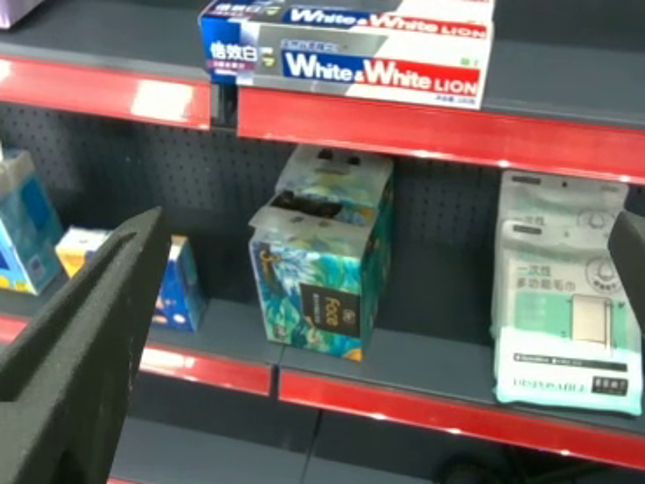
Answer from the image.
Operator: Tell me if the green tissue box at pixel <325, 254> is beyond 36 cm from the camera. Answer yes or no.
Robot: Yes
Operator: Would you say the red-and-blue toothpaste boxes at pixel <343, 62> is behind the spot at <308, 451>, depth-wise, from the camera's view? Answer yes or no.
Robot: No
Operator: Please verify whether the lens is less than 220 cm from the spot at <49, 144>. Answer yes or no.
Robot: Yes
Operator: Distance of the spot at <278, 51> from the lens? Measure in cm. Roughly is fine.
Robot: About 45 cm
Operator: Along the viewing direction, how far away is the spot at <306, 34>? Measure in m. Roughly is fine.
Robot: About 0.43 m
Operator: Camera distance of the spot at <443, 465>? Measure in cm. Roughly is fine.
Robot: About 98 cm
